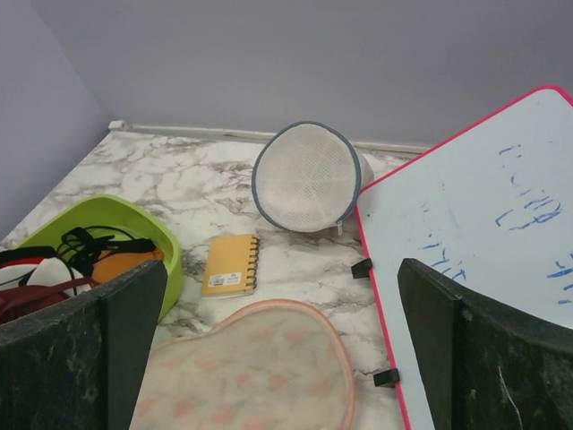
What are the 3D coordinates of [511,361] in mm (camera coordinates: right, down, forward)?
(42, 27, 71)

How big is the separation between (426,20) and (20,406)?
0.622 m

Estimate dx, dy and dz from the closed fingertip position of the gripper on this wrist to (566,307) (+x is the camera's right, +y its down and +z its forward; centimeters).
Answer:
(25.8, 6.5, 19.3)

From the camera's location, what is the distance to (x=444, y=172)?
505mm

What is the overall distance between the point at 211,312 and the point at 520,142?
0.459 meters

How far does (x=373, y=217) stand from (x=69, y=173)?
70.1 cm

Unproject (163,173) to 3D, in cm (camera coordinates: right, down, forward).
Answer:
(-25.2, -8.5, 80.4)

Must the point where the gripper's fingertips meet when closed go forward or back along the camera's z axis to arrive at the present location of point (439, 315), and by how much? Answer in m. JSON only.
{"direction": "back", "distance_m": 0.042}

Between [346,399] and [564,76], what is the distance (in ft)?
1.743

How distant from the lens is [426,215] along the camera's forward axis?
1.611 feet

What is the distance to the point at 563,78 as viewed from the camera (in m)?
0.538

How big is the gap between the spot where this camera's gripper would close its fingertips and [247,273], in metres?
0.434

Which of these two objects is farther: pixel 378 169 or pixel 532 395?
pixel 378 169

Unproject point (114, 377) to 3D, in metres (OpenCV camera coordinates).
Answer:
(-0.048, 0.045, 0.107)

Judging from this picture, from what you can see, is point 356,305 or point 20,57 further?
point 20,57

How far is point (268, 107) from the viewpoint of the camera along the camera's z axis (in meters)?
0.781

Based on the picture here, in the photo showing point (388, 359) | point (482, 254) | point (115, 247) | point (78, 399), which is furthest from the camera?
point (115, 247)

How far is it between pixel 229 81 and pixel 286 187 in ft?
1.012

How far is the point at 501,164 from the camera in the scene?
1.492 ft

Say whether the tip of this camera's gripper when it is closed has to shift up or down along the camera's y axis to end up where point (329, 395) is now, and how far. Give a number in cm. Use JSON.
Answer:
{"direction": "down", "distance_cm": 18.7}

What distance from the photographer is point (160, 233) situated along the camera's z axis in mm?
594

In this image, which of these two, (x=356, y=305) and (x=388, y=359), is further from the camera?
(x=356, y=305)

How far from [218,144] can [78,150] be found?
0.370m

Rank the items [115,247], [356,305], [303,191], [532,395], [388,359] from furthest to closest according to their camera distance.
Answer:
[115,247]
[303,191]
[356,305]
[388,359]
[532,395]

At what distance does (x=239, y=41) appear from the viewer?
0.688 m

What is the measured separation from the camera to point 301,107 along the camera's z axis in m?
0.751

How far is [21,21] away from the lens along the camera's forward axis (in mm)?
784
